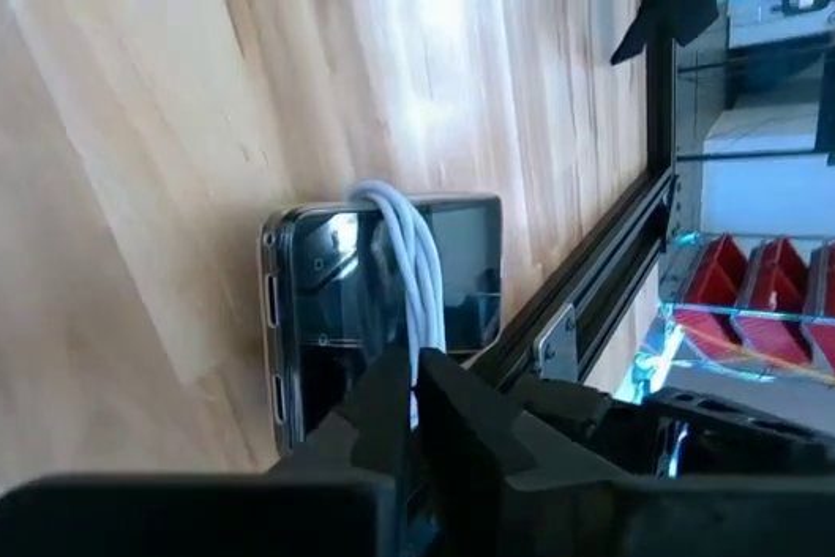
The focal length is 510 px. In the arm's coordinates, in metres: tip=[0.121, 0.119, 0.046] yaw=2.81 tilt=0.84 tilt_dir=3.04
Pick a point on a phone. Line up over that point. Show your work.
Phone: at (332, 289)
Going straight down, the gripper lands at: (299, 335)
Offset right in the image ≈ 0.010 m
Offset up in the image ≈ 0.011 m
Image right, in the arm's axes = (cos(yaw), sin(yaw)) = (cos(2.81), sin(2.81)) = (-0.946, 0.326)
Image up, in the arm's axes = (-sin(yaw), cos(yaw)) = (-0.326, -0.946)
Move = offset right × image right + offset up × image up = 0.010 × (-0.946, 0.326) + 0.011 × (-0.326, -0.946) = (-0.013, -0.007) m
Target = tip + move = (0.121, 0.119) + (-0.013, -0.007) = (0.108, 0.112) m
Distance to move = √((-0.013)² + (-0.007)²) = 0.015 m
Lined up to begin with (within 0.02 m)? 0.015 < 0.02, so yes
